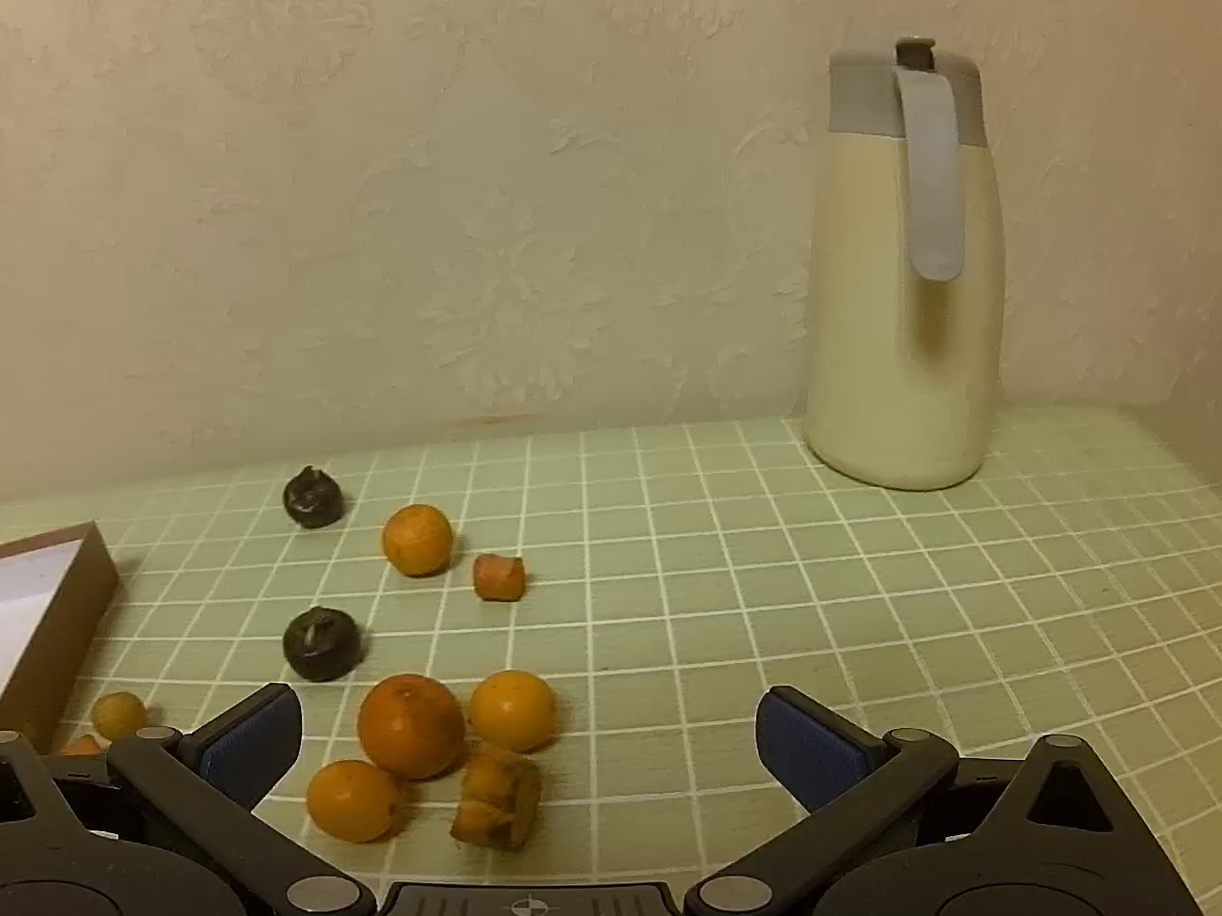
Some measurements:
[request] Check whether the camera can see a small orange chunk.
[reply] Yes
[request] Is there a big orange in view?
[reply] Yes
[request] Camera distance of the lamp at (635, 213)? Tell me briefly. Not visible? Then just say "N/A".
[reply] N/A
